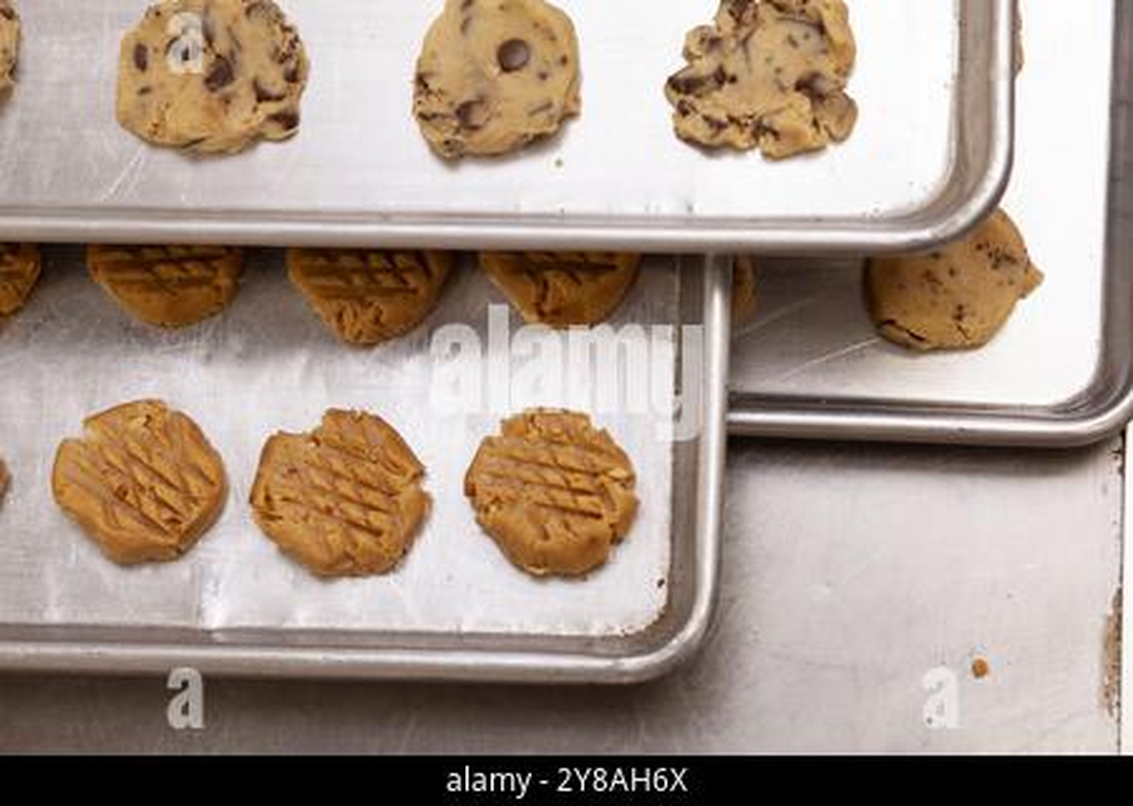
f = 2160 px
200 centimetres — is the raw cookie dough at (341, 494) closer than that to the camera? yes
